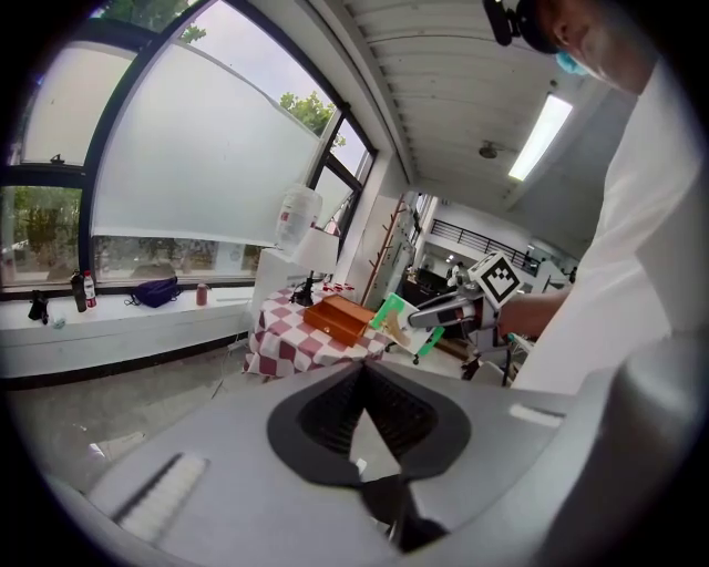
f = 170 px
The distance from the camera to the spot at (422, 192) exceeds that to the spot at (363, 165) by 0.86 meters.
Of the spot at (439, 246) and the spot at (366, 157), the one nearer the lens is the spot at (366, 157).
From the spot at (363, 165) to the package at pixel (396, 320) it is 2.70 meters.
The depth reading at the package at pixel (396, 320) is 0.29 meters.
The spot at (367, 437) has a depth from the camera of 0.85 meters.
